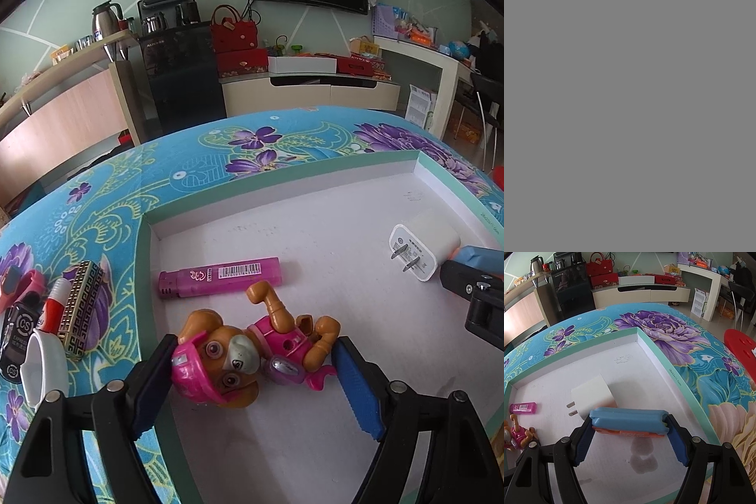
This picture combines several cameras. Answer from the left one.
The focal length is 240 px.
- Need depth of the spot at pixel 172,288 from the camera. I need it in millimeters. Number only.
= 143
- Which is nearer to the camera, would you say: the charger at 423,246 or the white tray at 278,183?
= charger
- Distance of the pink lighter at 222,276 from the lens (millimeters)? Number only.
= 143
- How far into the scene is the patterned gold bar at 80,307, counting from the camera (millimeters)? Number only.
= 141
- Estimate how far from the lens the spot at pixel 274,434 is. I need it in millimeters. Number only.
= 93
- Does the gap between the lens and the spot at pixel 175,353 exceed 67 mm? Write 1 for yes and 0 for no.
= 1
